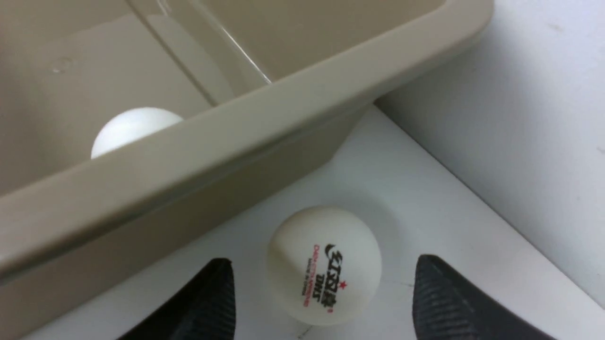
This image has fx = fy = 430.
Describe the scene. A white ball with red and black printing rests on a pale surface between two dark gripper fingertips. Beside it is a beige open container with another white, rounded object partly visible inside. A plain pale surface rises on the right.
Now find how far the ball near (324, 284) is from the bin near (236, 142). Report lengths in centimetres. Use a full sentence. Measured in 3D, the distance from the bin near (236, 142) to the ball near (324, 284) is 6.7 cm.
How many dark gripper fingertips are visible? Two dark gripper fingertips are visible.
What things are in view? In view are a printed white ball, a beige container with a white ball-like object inside, two dark gripper fingertips and pale surfaces.
